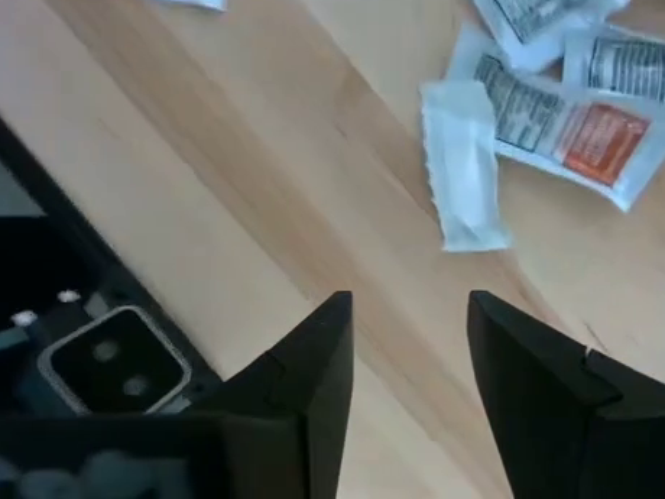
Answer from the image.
Input: Sweeping a sheet leftward across the whole view, which ends up covered first: the folded white packet at [467, 184] or the red-printed packet at [574, 125]?
Output: the red-printed packet
Input: If this photo were flipped left to right, would the red-printed packet at [574, 125] appear to the right or left of the folded white packet at [467, 184]?
Output: left
